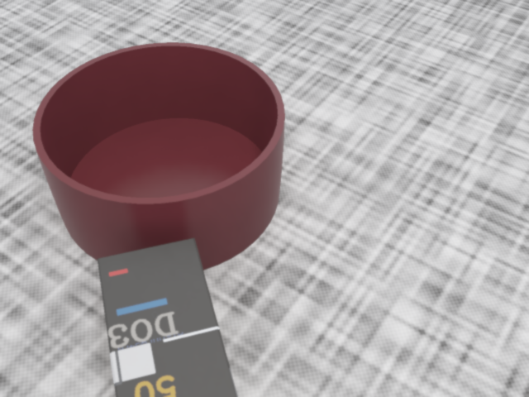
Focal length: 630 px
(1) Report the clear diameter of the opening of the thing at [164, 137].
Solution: ~11.9 centimeters
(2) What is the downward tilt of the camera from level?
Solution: ~47°
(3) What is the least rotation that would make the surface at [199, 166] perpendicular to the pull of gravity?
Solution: ~0°
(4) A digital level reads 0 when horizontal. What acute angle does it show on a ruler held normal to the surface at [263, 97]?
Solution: ~0°
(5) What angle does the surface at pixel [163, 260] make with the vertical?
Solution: ~90°
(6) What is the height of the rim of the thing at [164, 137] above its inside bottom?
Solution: ~5.2 centimeters
